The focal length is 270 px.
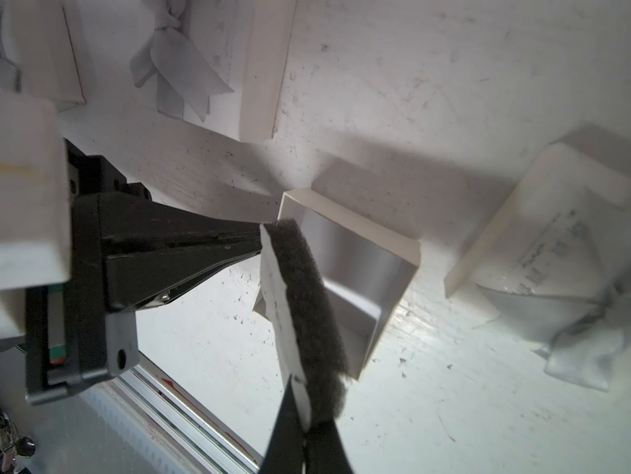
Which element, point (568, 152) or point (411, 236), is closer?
point (568, 152)

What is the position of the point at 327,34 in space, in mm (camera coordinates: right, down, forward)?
(6, -98, 137)

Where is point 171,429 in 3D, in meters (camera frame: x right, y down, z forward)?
(-0.159, 0.198, 0.288)

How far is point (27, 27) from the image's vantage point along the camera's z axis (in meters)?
0.182

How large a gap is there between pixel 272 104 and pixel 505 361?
181mm

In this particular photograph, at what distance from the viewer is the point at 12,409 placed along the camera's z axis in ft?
1.582

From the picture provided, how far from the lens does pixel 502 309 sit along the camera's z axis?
12.0 cm

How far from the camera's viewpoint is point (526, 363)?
141mm

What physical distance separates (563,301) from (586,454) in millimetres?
94

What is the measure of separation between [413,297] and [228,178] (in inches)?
5.42

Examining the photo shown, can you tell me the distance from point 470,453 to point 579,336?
0.337 feet

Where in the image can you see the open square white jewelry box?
[354, 263]

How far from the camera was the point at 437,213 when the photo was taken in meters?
0.139

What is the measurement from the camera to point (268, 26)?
0.123 metres

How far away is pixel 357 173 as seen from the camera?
0.148 meters

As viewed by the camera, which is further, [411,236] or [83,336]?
[411,236]

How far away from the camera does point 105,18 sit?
7.46 inches

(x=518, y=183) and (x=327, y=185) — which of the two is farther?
(x=327, y=185)

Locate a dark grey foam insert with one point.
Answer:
[309,303]
